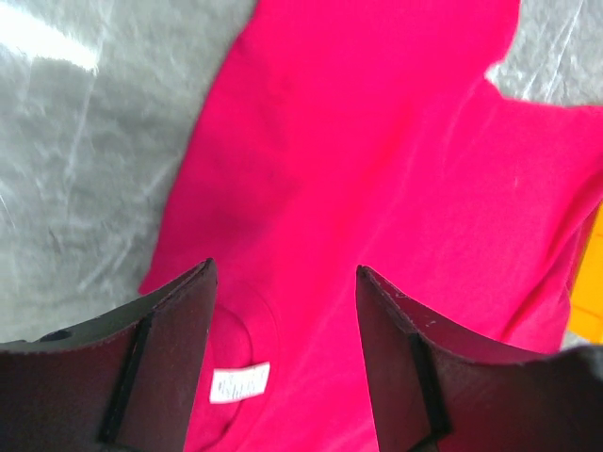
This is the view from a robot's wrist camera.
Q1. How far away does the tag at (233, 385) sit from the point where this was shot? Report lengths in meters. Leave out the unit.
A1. 0.256

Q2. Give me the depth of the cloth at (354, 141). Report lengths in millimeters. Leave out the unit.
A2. 248

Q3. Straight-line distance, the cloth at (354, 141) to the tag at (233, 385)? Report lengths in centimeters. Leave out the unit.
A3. 18.8

